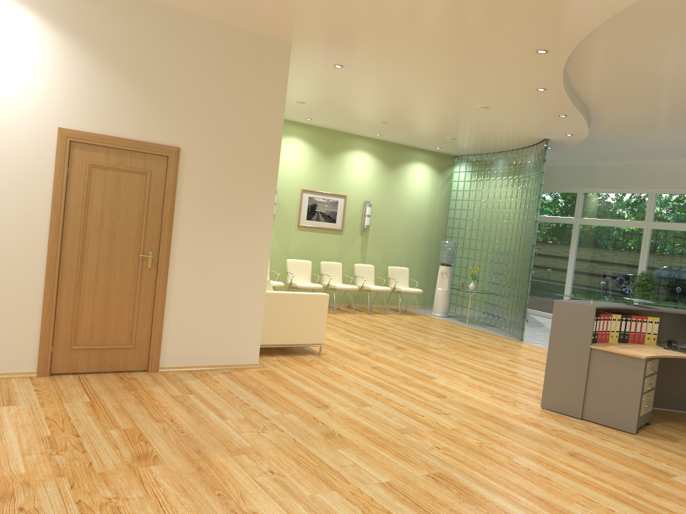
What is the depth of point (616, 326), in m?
5.97
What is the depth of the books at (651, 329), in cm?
612.9
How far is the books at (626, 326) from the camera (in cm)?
606.9
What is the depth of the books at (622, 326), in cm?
603.1
